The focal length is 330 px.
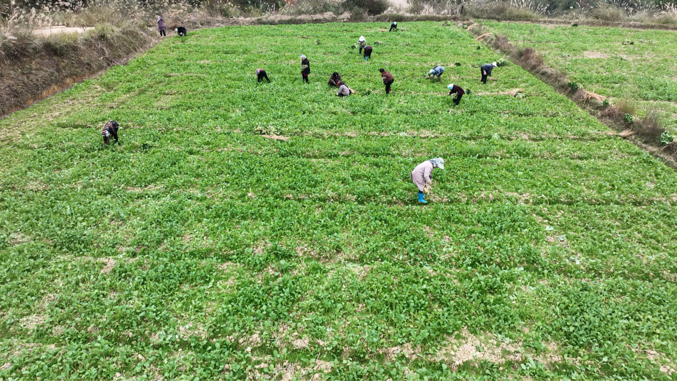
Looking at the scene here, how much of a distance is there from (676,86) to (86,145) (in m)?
29.7

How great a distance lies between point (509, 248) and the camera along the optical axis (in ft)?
28.9

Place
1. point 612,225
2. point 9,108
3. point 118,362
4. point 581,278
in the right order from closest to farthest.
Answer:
1. point 118,362
2. point 581,278
3. point 612,225
4. point 9,108

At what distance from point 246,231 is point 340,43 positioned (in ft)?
76.3

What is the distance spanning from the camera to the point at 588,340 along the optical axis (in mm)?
6688

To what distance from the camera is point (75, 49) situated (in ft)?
67.8

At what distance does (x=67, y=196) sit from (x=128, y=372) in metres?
7.22

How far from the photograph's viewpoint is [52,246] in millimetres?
8773

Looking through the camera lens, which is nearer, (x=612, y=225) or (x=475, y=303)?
(x=475, y=303)

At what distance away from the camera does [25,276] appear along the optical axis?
312 inches

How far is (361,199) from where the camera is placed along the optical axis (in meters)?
10.7

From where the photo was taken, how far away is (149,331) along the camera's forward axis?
22.7ft

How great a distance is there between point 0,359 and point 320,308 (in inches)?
242

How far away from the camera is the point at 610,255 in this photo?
343 inches

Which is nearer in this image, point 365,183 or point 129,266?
point 129,266

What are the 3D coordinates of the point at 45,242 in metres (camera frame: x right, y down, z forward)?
(-7.92, 1.41, 8.92)

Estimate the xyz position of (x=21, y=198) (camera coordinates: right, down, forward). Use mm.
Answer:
(-10030, 244, 10422)

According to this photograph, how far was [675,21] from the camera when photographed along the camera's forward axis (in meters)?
32.6

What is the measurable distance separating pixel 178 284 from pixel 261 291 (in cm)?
206

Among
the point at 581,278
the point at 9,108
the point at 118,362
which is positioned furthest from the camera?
the point at 9,108

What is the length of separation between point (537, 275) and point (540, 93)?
1440 cm

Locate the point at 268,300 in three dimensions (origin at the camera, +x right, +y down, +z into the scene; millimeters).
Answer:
(-1580, 2505, 7480)

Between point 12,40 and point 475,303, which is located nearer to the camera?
point 475,303
